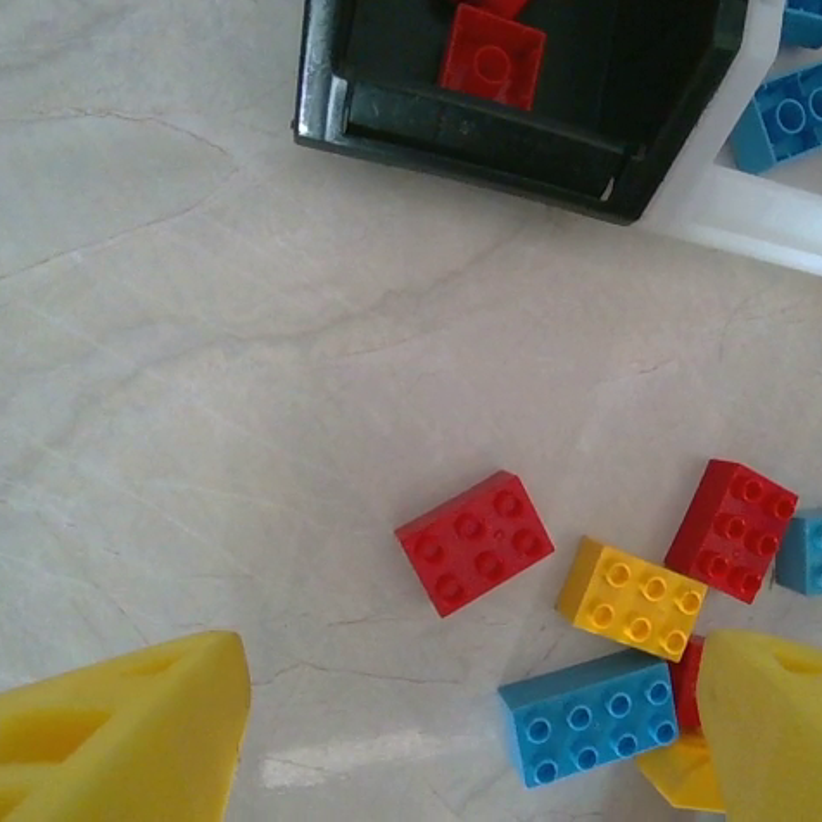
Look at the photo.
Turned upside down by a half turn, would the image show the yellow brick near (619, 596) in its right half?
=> no
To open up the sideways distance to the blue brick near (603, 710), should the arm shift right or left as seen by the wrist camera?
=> left
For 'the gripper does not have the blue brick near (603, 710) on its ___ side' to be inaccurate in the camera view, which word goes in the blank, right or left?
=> right
